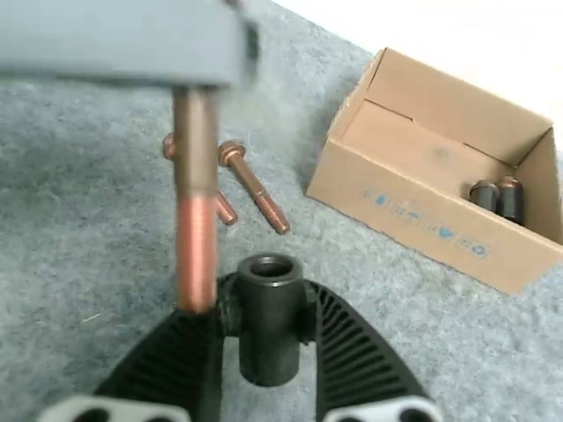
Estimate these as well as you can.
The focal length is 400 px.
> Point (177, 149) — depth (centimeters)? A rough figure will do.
9
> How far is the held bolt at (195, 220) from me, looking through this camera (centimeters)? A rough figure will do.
9
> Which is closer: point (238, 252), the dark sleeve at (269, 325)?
dark sleeve at (269, 325)
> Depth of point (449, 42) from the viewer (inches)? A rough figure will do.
16
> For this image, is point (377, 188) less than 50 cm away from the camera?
yep
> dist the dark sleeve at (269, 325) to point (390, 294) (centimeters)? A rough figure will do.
14
